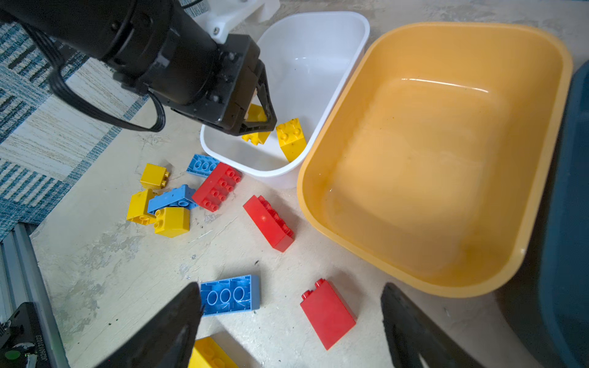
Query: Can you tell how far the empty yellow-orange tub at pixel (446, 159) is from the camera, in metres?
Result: I'd say 0.226m.
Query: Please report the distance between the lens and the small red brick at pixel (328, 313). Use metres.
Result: About 0.180m.
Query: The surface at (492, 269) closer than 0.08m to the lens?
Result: no
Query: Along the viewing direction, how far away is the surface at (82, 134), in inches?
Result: Close to 18.8in.
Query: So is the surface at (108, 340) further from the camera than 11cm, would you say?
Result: yes
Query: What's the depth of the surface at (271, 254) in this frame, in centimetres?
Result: The camera is 24.8cm from the surface at (271, 254).
